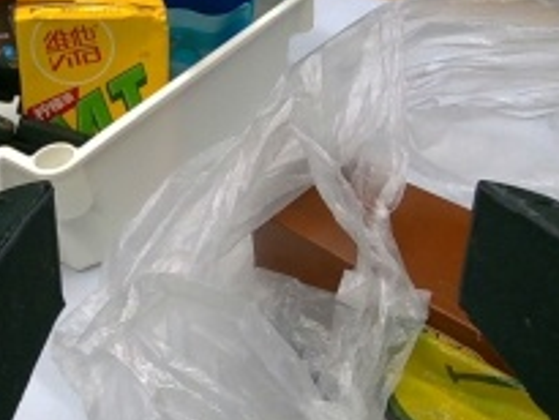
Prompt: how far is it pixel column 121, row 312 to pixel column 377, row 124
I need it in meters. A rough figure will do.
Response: 0.11

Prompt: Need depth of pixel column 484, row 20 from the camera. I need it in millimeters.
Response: 237

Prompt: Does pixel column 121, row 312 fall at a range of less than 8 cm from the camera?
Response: No

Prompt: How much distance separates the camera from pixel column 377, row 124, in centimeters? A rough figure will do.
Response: 22

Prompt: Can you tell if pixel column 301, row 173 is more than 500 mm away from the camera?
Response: No

